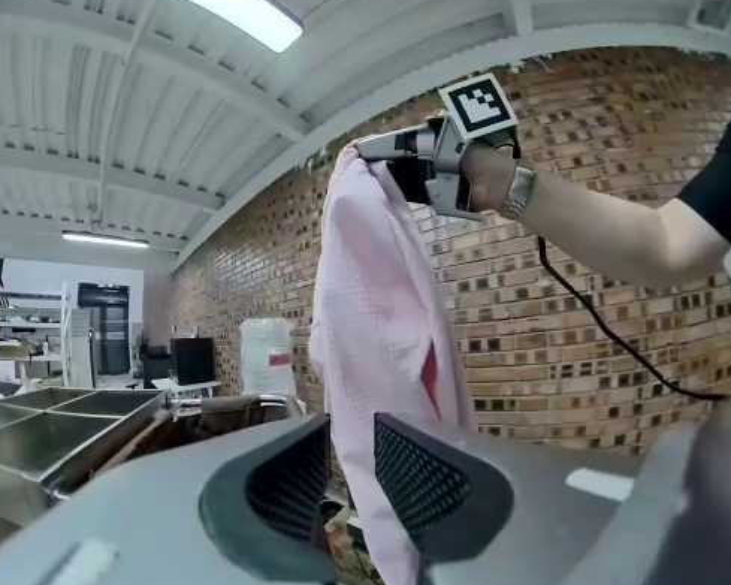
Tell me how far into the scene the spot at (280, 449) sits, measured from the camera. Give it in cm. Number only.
5.9

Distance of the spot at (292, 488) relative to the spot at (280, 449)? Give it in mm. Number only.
18

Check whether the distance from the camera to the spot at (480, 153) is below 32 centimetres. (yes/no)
Yes.

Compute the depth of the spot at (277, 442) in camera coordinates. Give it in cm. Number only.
6.3

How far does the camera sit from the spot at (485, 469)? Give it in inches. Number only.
2.0

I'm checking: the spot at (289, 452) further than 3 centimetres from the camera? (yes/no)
Yes.

